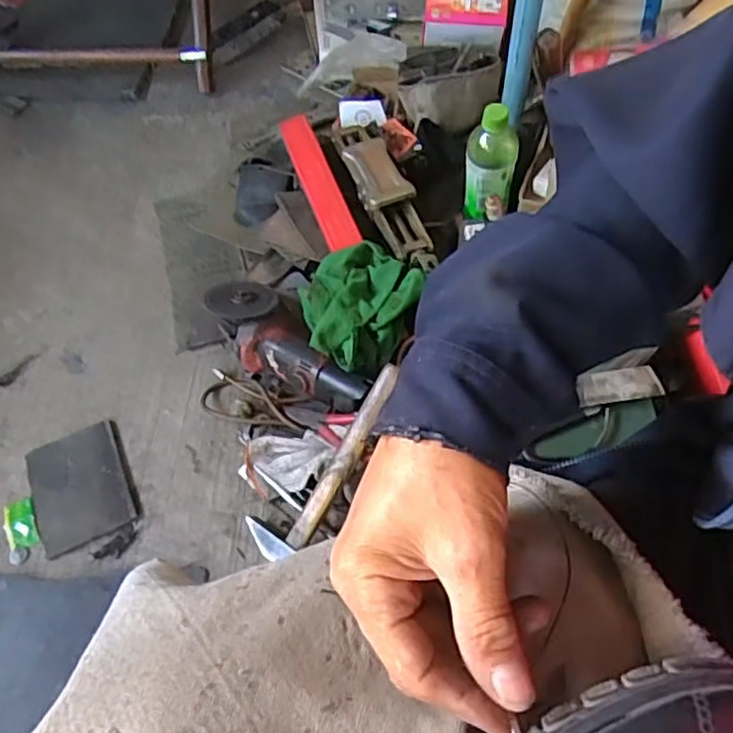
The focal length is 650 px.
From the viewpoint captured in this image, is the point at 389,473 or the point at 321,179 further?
the point at 321,179

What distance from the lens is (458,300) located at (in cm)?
29.2

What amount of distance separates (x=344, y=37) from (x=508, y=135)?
0.468m

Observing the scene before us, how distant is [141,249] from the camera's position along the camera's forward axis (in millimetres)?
962

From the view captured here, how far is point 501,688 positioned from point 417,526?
0.221ft

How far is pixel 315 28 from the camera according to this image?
1.110 meters

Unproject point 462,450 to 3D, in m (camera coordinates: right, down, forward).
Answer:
(0.039, 0.034, 0.263)

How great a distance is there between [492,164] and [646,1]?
29.2 centimetres

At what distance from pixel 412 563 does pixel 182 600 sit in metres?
0.128

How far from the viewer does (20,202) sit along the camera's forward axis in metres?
0.995

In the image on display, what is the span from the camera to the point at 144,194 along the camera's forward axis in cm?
101.2

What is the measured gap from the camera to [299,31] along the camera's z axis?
3.692ft

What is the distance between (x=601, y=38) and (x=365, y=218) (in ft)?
1.331

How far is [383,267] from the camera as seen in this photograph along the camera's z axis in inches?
32.52

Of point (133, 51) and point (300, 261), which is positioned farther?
point (133, 51)

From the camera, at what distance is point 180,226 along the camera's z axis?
0.982 m

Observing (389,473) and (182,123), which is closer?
(389,473)

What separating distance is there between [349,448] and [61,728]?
1.522 feet

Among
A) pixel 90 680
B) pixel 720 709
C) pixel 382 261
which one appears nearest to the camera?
pixel 720 709

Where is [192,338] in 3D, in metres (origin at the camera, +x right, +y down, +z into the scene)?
(-0.237, -0.038, 0.887)

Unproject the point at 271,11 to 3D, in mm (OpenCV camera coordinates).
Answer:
(-165, -618, 1133)

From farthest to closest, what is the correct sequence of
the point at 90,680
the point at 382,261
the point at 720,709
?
1. the point at 382,261
2. the point at 90,680
3. the point at 720,709

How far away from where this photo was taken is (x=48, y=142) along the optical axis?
1053 mm
